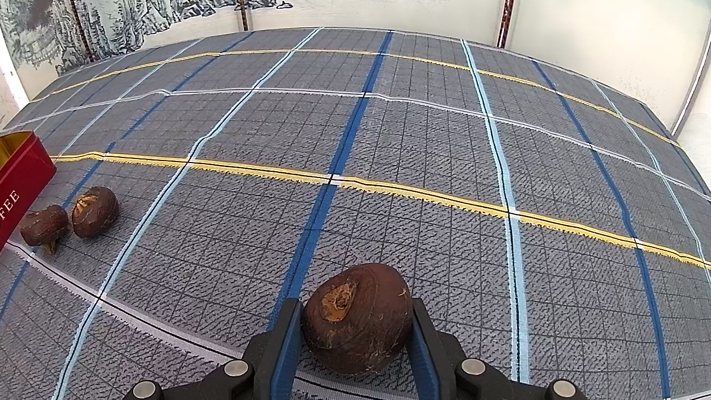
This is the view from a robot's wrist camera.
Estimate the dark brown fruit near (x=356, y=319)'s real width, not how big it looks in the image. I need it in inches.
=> The dark brown fruit near (x=356, y=319): about 1.6 inches.
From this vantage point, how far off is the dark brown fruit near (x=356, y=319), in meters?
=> 0.097 meters.
